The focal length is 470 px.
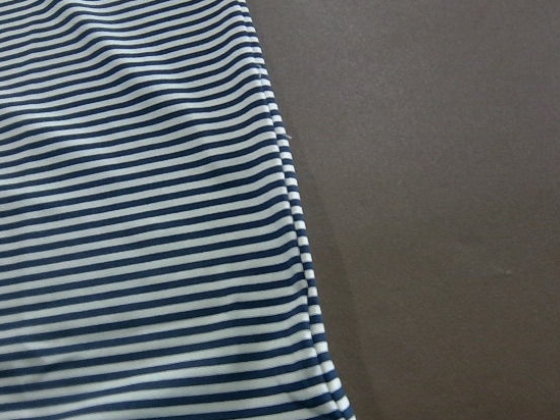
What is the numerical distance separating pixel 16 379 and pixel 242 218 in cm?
10.6

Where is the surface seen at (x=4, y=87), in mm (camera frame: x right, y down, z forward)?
(-137, -61, 234)

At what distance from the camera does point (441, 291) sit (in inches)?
6.63

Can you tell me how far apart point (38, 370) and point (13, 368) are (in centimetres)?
1.1

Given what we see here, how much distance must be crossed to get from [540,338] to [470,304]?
0.95 inches

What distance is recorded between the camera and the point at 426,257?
17.3 centimetres

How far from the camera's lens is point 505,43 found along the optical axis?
20.0cm

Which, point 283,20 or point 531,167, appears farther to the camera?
point 283,20

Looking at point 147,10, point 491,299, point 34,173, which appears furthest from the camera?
point 147,10

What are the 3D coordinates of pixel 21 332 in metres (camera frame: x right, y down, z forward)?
(-0.102, 0.049, 0.185)

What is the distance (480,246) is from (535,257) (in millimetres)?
18

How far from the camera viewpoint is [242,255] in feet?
0.596

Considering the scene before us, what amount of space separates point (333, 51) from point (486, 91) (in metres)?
0.067

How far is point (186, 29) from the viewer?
0.230 meters

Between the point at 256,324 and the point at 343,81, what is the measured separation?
4.33 inches

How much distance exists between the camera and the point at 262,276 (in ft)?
0.581

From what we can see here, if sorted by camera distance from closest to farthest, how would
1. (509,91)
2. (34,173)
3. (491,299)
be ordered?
(491,299)
(509,91)
(34,173)

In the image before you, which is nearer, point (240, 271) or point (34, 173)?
point (240, 271)

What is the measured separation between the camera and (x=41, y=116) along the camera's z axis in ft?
0.727

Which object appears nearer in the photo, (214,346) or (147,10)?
(214,346)

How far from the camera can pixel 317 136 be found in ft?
0.651

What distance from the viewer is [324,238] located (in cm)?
18.2

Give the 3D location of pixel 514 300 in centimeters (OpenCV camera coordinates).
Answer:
(8.1, 3.1, 16.3)
